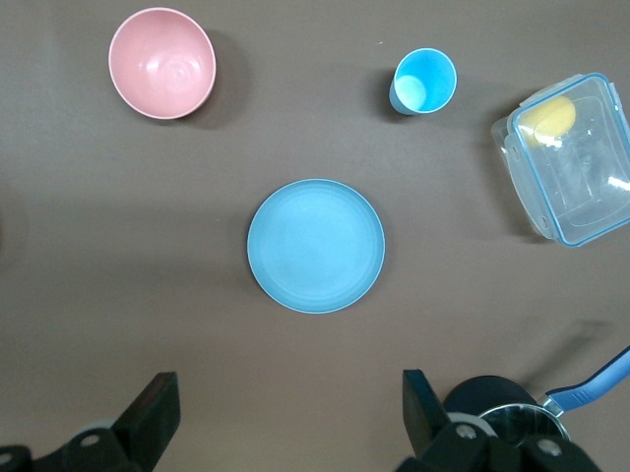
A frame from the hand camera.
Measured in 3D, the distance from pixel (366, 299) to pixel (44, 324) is 497 millimeters.
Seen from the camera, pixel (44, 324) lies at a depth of 581 millimeters.
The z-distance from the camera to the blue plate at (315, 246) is 569 millimeters.
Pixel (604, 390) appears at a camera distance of 538 millimeters.
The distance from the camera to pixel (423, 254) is 578 millimeters.
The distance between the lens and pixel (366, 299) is 588 millimeters.
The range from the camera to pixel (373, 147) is 552 millimeters.
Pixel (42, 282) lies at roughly 571 millimeters from the camera.
